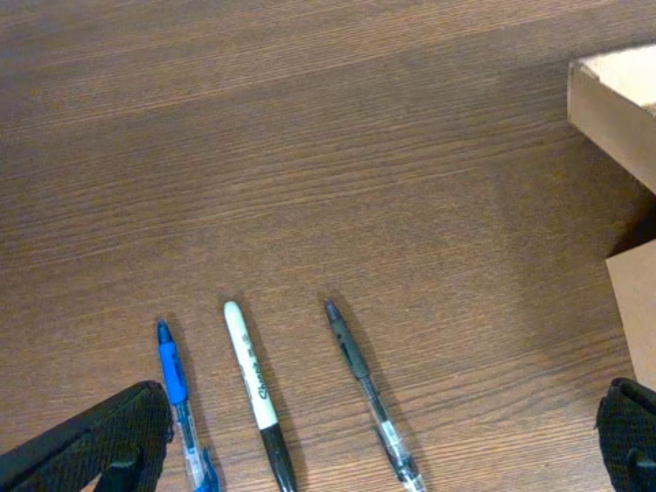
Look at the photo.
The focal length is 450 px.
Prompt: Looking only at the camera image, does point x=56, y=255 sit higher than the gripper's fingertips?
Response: Yes.

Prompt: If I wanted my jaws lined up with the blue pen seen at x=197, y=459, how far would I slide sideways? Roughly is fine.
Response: About 0.13m left.

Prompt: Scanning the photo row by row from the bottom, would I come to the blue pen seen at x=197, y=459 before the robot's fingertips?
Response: Yes.

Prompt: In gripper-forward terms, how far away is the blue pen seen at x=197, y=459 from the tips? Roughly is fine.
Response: Roughly 0.12m.

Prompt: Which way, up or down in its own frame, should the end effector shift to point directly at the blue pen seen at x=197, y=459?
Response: Move the gripper down.

